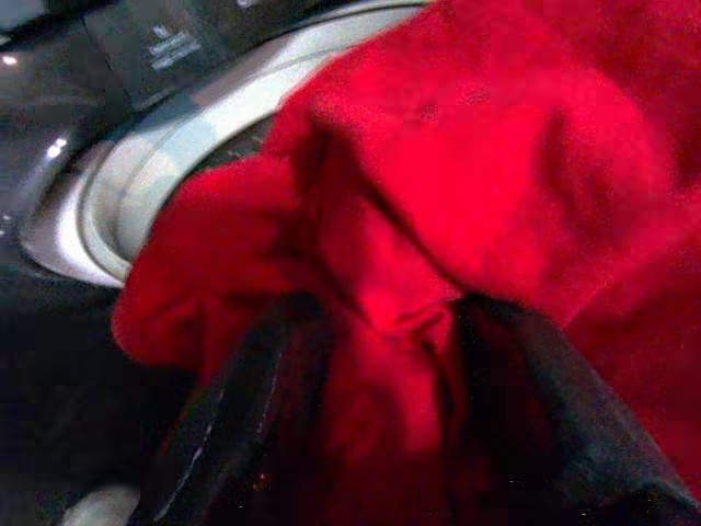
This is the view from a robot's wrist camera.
the surface at 409,175 distance from lens: 0.084 m
the surface at 460,379 depth: 0.089 m
the surface at 574,218 camera distance: 0.082 m
the surface at 567,146 depth from viewpoint: 0.081 m
depth reading for the surface at 286,368: 0.070 m
the surface at 574,126 depth value: 0.082 m
viewer distance to the surface at 196,356: 0.103 m
